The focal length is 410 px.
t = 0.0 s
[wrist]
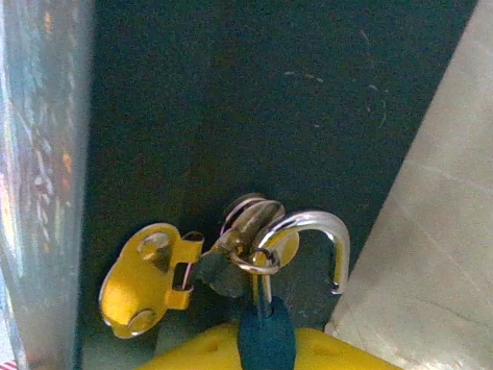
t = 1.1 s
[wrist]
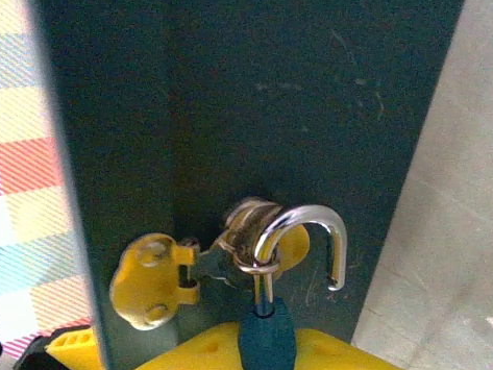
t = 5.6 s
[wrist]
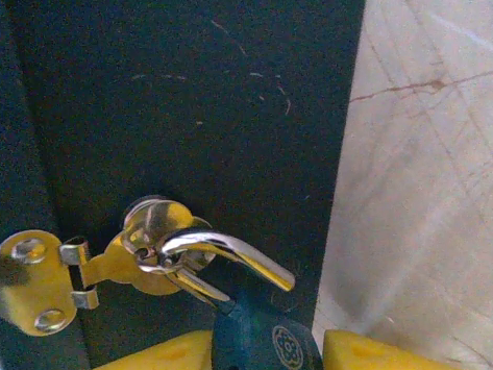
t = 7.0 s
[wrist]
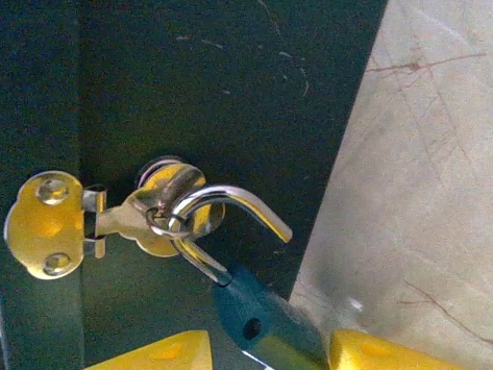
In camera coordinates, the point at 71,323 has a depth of 86 mm.
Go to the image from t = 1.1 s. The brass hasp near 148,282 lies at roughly 69 mm from the camera.
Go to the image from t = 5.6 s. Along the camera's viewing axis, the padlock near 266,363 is 76 mm out.
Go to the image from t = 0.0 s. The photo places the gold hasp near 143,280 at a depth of 69 mm.
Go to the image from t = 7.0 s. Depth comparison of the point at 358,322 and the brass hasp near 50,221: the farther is the point at 358,322.
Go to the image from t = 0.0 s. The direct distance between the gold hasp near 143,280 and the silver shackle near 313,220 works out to 32 mm.
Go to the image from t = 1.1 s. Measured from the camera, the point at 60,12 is 48 mm away.
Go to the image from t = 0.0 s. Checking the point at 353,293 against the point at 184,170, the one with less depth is the point at 184,170.
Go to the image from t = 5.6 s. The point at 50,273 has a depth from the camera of 74 mm.
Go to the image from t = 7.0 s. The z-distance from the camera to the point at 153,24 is 64 mm.
